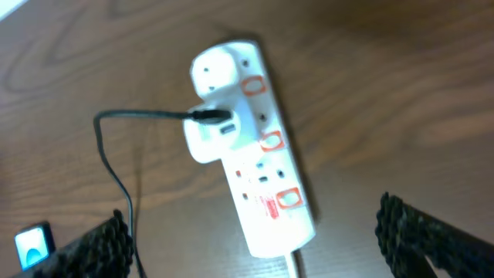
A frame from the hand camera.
Q: Based on the wrist camera image, which vertical direction must the end effector shift to point directly at the phone near (35, 243)?
Answer:
down
How much do the fingers need to go left or right to get in line with the phone near (35, 243) (centimeters)? Count left as positive.
Answer:
+31.6
How far must the jaws travel forward to reach the level of the phone near (35, 243) (centimeters)?
Answer:
19.9
